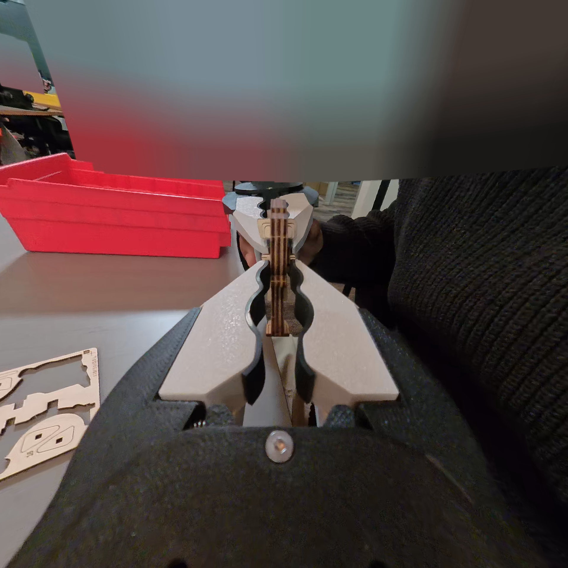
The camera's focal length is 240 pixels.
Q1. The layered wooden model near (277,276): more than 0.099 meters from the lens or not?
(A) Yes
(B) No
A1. (A) Yes

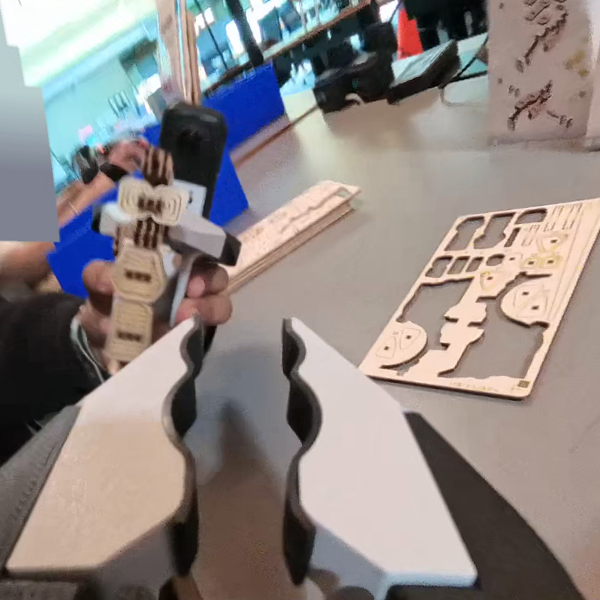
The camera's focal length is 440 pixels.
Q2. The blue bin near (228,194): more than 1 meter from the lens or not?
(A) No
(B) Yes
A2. (A) No

